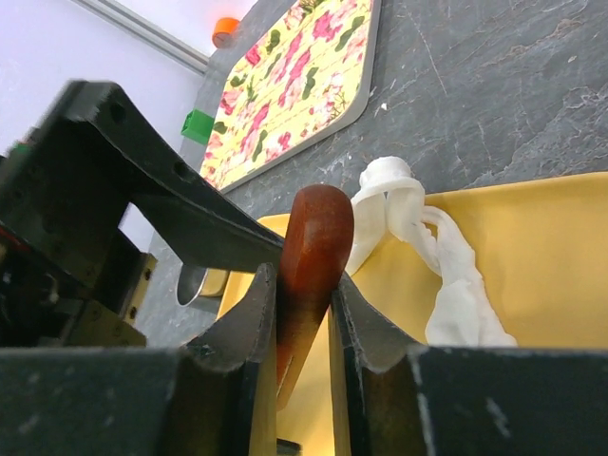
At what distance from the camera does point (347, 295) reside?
0.11 meters

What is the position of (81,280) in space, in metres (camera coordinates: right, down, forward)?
(-0.081, 0.019, 0.151)

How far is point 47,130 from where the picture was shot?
134 mm

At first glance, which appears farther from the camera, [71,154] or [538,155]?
[538,155]

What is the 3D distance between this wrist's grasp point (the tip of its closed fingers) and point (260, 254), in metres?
0.04

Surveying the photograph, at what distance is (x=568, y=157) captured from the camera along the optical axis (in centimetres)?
16.8

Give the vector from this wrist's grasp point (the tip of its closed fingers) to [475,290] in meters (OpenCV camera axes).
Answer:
(0.069, 0.008, 0.017)

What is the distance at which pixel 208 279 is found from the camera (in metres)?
0.35

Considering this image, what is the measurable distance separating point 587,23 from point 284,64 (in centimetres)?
32.3

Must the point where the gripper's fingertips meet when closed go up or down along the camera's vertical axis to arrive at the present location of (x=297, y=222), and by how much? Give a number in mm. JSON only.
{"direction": "up", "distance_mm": 19}

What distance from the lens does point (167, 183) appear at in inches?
6.21

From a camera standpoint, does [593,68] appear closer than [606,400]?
No

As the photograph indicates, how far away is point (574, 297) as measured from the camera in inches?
5.74

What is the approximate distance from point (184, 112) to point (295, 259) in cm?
80.1

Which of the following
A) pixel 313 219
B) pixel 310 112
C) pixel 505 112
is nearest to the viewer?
pixel 313 219

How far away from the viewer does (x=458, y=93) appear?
232mm

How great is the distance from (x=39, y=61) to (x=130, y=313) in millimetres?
700

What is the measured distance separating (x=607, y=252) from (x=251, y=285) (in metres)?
0.12

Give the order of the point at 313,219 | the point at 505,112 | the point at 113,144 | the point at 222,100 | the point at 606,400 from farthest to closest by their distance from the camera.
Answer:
the point at 222,100 > the point at 505,112 > the point at 113,144 > the point at 313,219 > the point at 606,400

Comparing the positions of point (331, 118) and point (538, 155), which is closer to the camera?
point (538, 155)

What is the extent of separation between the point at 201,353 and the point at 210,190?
0.351 ft

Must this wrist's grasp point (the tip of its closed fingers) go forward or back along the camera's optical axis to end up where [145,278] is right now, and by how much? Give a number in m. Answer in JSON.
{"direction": "forward", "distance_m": 0.053}

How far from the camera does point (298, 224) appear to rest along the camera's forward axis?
0.11 meters

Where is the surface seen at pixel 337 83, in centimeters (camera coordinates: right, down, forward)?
(2.8, -12.0, 34.1)

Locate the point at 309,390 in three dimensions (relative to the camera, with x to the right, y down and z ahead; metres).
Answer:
(0.003, 0.097, 0.243)

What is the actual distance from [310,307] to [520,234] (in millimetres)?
104

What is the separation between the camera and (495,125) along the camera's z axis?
203 mm
